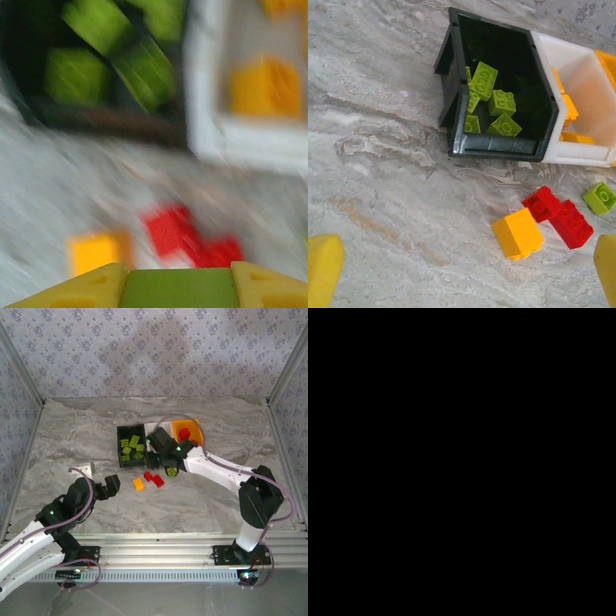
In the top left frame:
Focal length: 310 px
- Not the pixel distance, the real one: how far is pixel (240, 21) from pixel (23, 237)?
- 23.3 centimetres
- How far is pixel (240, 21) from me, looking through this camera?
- 21.1 centimetres
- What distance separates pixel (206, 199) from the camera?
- 20.8 centimetres
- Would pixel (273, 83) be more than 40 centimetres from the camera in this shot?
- no
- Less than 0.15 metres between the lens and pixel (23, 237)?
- no
